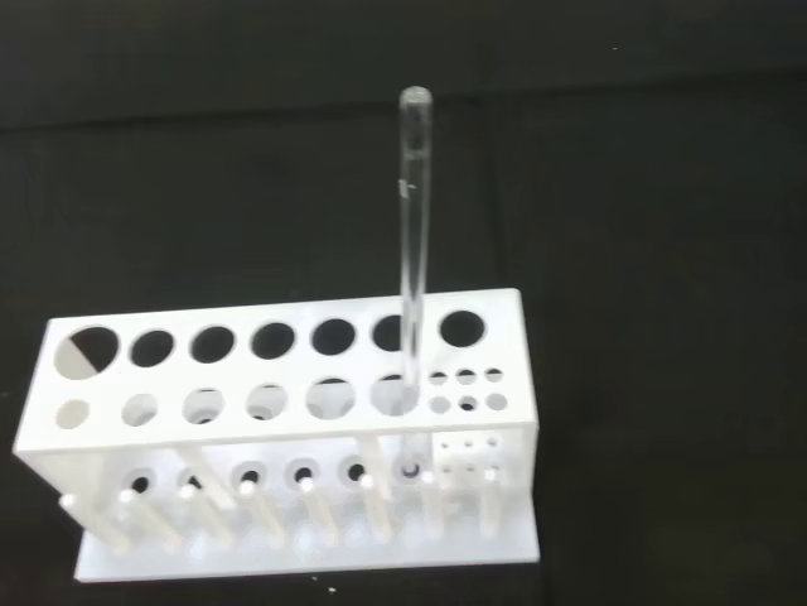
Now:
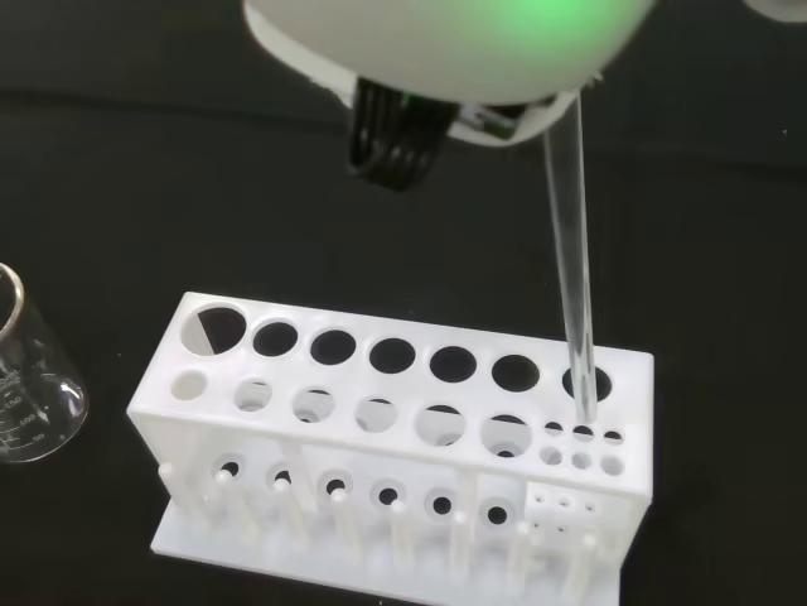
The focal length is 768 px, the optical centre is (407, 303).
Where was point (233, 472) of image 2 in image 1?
[141, 489]
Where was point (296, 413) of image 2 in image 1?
[191, 416]
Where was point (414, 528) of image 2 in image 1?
[330, 501]
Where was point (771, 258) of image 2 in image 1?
[621, 173]
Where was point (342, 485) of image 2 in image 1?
[254, 476]
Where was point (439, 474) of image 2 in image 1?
[344, 443]
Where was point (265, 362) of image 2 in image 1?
[147, 373]
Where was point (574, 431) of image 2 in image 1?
[457, 376]
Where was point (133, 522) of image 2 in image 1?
[51, 558]
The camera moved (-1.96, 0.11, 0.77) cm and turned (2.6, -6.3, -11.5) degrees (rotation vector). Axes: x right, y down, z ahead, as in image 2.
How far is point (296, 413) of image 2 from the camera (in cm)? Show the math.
Same point in image 1: (191, 416)
Lens distortion: small
Without the rotation = (191, 416) rotated by (-2.6, 6.3, 11.5) degrees = (257, 412)
Disparity in x = 257 - 296 = -39 px
Pixels from centre = 257 - 407 = -150 px
Depth = (focal length × move right - pixels from centre × move ahead) / disparity = (768 × (-1.96) - (-150) × 0.77) / (-39) = (-1505.28 - (-115.5)) / (-39) = -1389.78 / (-39) = 35.6 cm
